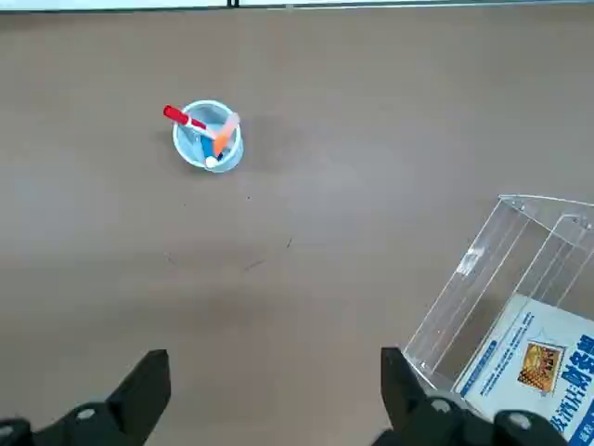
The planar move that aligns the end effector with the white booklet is 302 mm to the right and 156 mm down.
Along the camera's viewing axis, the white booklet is 446 mm out.
